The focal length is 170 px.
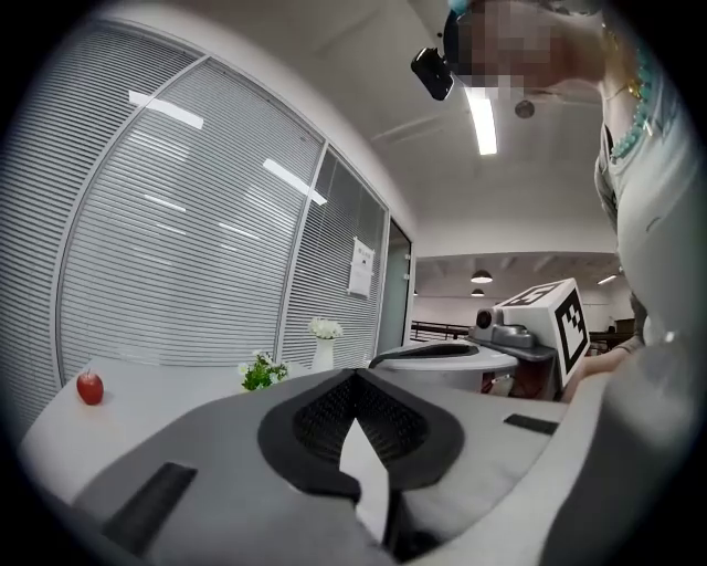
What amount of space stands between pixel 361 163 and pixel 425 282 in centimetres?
437.3

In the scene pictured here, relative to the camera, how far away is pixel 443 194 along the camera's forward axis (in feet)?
8.90

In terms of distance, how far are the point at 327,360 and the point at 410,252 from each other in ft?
8.11

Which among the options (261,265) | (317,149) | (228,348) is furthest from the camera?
(317,149)

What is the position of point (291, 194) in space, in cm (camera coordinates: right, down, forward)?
(-40.3, -57.5, 94.3)

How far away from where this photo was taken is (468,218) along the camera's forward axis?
237.6 centimetres

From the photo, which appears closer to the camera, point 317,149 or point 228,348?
point 228,348

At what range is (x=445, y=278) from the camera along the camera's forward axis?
4827mm

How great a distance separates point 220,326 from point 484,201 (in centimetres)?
369.0

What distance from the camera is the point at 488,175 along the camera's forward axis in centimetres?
203.3

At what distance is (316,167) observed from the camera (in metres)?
1.07

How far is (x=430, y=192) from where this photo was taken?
282.1 centimetres

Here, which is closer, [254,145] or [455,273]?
[254,145]

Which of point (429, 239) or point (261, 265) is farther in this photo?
point (429, 239)

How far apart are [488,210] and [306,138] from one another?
2.89 meters

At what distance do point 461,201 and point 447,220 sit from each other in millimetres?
486

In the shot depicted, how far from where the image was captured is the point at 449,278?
4.77m

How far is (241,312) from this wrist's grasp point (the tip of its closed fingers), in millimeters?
846

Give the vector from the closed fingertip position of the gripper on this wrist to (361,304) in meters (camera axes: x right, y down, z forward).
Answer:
(0.058, 0.135, 1.427)

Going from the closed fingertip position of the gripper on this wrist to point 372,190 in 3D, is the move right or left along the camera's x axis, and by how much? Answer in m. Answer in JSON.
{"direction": "right", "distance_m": 0.190}

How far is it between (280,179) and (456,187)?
3099 mm

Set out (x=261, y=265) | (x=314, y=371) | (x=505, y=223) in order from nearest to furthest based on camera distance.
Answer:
(x=314, y=371), (x=261, y=265), (x=505, y=223)

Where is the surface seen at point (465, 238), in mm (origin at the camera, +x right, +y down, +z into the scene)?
(1789, -746, 2346)

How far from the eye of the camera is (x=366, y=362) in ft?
5.21

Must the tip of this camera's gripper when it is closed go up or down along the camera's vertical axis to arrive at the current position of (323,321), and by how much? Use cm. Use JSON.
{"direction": "down", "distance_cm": 8.8}

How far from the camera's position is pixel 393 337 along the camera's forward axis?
2.32 metres

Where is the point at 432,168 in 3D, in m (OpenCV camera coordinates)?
(1.278, -1.906, 2.265)
